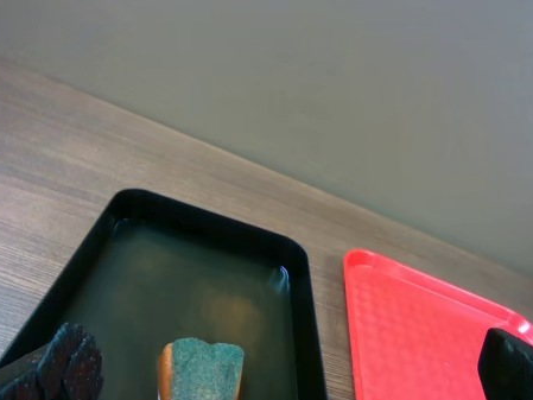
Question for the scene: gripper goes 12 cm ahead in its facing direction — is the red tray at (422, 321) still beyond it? yes
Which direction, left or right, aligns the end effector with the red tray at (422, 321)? Right, no doubt.
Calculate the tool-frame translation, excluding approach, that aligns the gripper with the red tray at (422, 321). The gripper should go 14.9 cm right and 22.8 cm down.
